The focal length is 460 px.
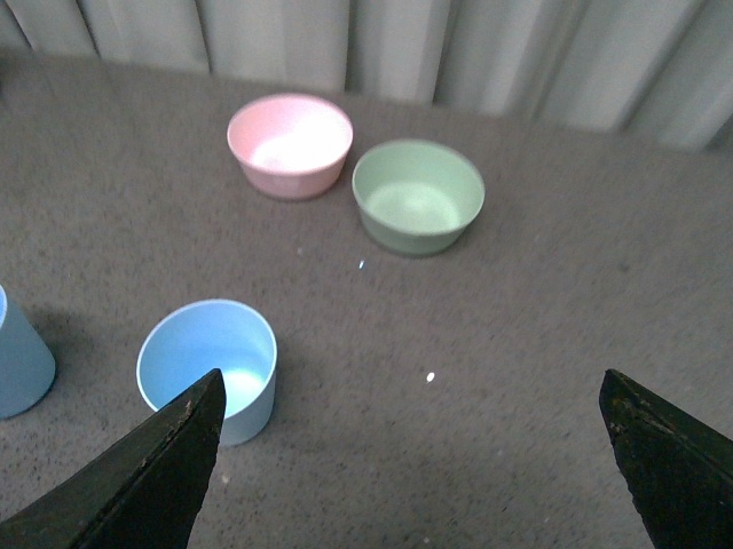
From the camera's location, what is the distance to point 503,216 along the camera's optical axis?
1.526 ft

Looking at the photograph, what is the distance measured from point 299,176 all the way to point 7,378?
26.4 cm

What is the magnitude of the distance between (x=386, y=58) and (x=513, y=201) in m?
0.24

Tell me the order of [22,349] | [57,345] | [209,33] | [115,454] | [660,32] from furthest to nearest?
[209,33]
[660,32]
[57,345]
[22,349]
[115,454]

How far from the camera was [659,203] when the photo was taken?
49.7 cm

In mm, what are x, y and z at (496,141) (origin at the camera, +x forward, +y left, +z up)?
(543, -155, 166)

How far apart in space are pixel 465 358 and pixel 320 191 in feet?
0.71

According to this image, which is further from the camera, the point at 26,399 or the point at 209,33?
the point at 209,33

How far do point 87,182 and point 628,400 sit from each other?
0.50 meters

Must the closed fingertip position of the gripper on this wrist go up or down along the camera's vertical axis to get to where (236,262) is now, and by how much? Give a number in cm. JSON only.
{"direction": "up", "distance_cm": 3.8}

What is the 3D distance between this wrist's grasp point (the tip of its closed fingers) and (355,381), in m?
0.25

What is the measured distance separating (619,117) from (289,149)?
42.0cm

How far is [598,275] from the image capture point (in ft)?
1.40

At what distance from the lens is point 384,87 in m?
0.59

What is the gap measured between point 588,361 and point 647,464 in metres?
0.31

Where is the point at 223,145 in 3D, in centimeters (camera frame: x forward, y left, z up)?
(49.9, 15.7, 14.8)

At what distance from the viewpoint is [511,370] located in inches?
14.17

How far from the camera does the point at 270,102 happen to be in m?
0.48

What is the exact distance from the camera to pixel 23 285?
0.37 m

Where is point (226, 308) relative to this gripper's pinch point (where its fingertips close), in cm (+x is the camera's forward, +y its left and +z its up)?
(18.5, 9.6, 0.5)

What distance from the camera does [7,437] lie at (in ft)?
0.99

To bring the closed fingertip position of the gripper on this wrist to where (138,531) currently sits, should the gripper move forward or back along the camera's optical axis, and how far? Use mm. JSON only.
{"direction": "back", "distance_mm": 32}

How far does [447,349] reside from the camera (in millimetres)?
367

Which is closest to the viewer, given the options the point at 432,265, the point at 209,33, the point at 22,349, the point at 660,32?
the point at 22,349

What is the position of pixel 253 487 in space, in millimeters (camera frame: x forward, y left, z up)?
(295, 74, -135)

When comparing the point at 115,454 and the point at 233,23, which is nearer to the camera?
the point at 115,454
